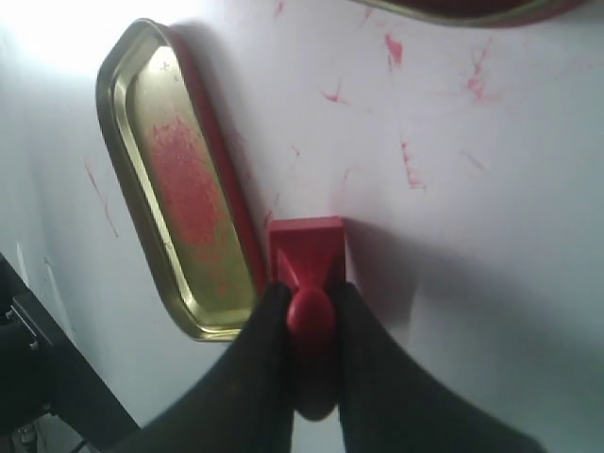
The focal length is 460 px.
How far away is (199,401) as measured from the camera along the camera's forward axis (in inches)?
2.68

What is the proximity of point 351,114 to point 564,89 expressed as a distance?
0.053 meters

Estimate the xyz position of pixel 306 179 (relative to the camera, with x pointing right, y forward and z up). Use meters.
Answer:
(0.002, 0.147, 0.008)

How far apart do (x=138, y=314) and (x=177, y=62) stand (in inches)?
6.93

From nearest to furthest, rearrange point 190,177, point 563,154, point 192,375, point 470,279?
point 563,154
point 470,279
point 190,177
point 192,375

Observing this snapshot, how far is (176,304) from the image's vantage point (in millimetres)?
227

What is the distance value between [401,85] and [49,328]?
47.3 cm

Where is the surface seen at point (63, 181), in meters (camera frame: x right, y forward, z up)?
(-0.169, 0.335, 0.017)

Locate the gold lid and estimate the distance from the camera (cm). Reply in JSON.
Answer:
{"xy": [176, 180], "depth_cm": 21.1}

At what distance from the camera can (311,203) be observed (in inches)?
5.81

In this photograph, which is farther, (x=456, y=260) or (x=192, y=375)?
(x=192, y=375)

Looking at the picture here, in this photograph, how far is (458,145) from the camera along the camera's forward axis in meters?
0.109

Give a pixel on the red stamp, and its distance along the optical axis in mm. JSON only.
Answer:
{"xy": [307, 253], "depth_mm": 114}

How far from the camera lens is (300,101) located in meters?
0.143

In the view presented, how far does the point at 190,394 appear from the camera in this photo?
0.072 metres

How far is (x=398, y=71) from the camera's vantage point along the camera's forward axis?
0.116 metres

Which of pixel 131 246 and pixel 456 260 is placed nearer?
pixel 456 260

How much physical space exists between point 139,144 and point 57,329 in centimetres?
32.2

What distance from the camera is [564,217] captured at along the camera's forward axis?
0.096 m
